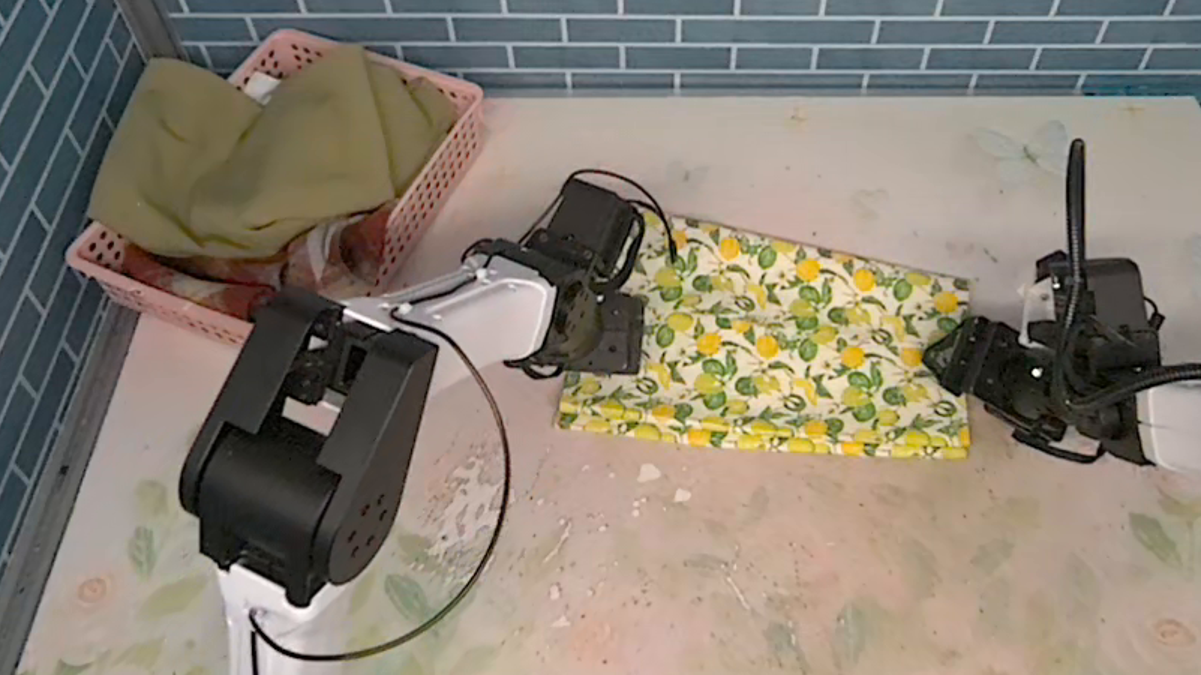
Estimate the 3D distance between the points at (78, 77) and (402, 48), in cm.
32.5
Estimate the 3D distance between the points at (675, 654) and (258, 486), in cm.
43.2
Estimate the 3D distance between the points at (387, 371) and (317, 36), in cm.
73.8
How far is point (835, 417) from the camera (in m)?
0.98
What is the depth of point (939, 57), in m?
1.25
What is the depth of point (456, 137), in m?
1.11
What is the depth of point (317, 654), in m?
0.60
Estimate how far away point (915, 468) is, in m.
0.96
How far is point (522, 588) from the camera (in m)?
0.89
